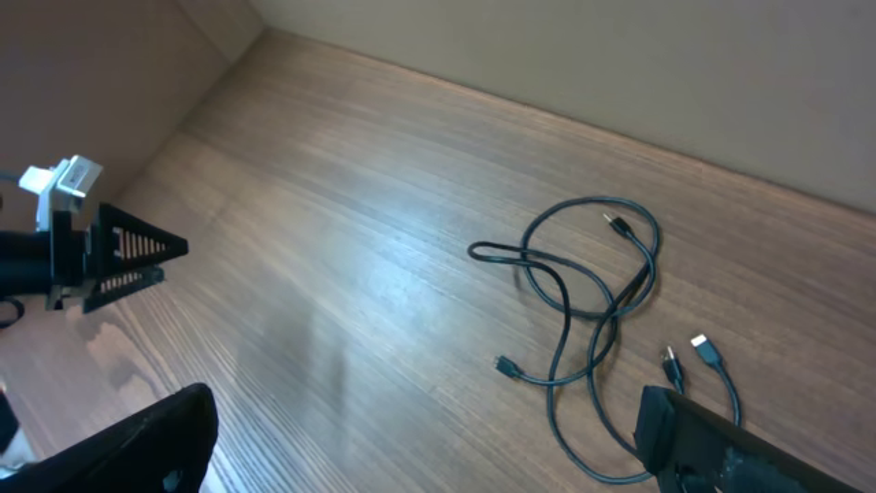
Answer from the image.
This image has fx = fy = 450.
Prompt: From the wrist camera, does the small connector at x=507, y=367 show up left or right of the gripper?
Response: I'm going with right.

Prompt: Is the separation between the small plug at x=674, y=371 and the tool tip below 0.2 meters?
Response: no

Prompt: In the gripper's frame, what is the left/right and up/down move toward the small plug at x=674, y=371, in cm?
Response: You'd move 22.7 centimeters right and 21.2 centimeters down.

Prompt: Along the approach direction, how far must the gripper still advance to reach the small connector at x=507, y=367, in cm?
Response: Roughly 30.0 centimeters.

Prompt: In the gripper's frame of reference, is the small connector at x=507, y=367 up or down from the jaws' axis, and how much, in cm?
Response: It's 23.9 centimeters down.

